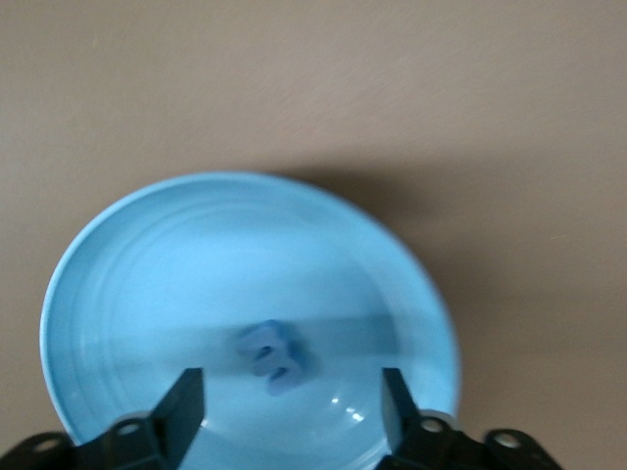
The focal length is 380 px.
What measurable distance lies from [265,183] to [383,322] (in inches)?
3.44

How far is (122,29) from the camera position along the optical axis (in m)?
0.166

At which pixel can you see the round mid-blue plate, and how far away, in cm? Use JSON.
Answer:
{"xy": [196, 255], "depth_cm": 18.4}

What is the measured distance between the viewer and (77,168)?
183 millimetres

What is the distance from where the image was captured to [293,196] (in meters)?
0.160

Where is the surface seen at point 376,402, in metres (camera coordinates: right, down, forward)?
(0.031, 0.085, 0.196)

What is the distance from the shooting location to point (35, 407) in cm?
22.1

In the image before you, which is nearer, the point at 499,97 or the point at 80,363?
the point at 499,97

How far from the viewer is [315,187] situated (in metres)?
0.178

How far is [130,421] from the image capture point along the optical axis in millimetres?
111

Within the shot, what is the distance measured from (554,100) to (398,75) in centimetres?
6.7

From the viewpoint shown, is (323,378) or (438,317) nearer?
(438,317)

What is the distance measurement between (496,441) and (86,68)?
8.41 inches

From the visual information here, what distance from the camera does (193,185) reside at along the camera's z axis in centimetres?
16.0

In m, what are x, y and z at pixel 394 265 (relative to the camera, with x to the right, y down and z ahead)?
(0.034, 0.011, 0.164)

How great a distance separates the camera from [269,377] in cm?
19.9

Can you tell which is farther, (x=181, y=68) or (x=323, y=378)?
(x=323, y=378)

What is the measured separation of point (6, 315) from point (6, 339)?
0.015 metres
